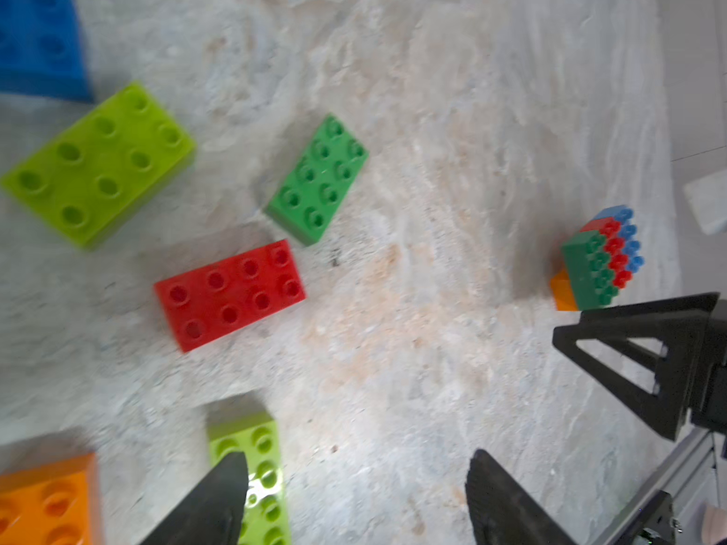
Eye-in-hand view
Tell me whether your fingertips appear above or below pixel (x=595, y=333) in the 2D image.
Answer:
below
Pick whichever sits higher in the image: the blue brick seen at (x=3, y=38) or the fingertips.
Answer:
the blue brick seen at (x=3, y=38)
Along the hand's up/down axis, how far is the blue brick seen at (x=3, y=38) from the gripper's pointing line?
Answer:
up: 11.0 centimeters
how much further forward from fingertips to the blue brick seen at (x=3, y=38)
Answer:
roughly 7.2 centimeters
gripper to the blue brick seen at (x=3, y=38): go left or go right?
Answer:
left
